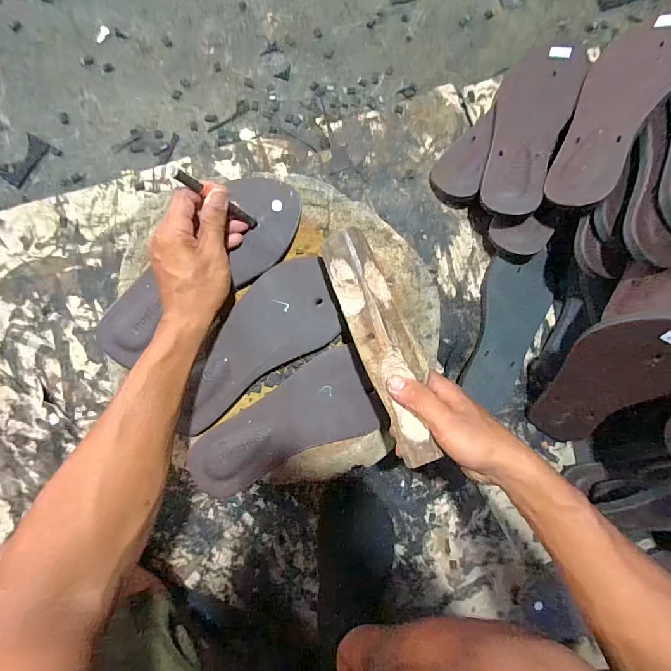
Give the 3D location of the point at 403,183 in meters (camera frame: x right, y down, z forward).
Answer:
(0.091, -0.204, 0.519)

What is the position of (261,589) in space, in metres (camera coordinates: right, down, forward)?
(-0.095, 0.328, 0.498)

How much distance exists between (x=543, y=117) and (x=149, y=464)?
57.9 centimetres

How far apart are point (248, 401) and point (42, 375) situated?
10.41 inches

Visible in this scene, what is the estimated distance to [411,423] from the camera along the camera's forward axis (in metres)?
0.365

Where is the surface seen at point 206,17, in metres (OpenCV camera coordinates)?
(-0.169, -0.415, 0.504)

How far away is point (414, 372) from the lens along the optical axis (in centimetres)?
37.4

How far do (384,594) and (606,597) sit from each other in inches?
12.01

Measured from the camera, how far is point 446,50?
0.532 m

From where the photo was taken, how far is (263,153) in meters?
0.501

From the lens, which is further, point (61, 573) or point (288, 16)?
point (288, 16)

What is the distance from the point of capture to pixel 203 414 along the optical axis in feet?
1.340

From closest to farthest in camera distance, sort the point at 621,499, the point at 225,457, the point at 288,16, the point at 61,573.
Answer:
the point at 61,573 → the point at 225,457 → the point at 621,499 → the point at 288,16

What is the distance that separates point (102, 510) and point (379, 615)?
403 millimetres

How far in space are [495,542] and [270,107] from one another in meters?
0.667

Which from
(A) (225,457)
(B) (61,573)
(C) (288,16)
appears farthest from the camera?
(C) (288,16)

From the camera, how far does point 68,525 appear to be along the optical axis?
0.861 feet

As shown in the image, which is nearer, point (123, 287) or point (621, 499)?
point (123, 287)

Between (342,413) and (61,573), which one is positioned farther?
(342,413)

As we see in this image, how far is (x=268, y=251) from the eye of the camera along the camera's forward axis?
433 mm

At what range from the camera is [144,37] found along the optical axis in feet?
1.623

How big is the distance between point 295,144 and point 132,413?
0.386 metres

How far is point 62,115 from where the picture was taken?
483mm
